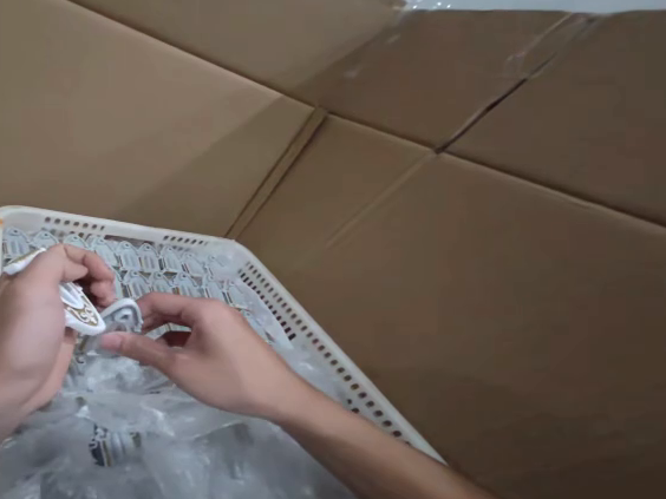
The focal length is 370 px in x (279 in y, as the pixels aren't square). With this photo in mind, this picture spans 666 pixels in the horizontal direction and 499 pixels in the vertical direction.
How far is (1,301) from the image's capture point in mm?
131

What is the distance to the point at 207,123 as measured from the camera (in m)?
0.611

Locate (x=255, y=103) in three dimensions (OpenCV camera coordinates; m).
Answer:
(-0.118, -0.312, 0.641)

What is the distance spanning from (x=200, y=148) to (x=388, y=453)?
0.587m

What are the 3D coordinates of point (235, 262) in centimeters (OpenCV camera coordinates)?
(-15.2, 2.8, 65.4)

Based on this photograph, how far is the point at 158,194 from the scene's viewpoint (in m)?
0.611

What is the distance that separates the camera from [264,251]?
28.97 inches

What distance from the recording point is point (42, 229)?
417 millimetres

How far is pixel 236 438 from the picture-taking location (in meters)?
0.353

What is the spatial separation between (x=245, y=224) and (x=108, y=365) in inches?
18.23

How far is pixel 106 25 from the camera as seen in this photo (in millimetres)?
522

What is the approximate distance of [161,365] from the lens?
0.212 meters

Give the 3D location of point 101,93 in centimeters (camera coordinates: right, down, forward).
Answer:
(-33.9, -33.7, 53.0)

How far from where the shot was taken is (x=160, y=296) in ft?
0.779
